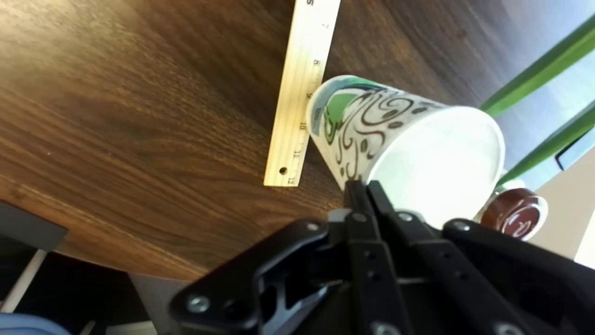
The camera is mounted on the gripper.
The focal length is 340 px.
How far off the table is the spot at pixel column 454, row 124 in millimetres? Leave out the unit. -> 116
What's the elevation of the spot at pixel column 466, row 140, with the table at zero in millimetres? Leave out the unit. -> 118
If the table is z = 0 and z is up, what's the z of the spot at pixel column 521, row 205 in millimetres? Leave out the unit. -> 97
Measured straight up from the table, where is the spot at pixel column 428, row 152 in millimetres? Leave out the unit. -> 115
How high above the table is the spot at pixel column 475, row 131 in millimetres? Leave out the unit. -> 119
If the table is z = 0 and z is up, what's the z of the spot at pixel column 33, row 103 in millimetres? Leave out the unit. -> 0
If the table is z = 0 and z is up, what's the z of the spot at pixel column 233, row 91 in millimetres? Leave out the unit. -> 0
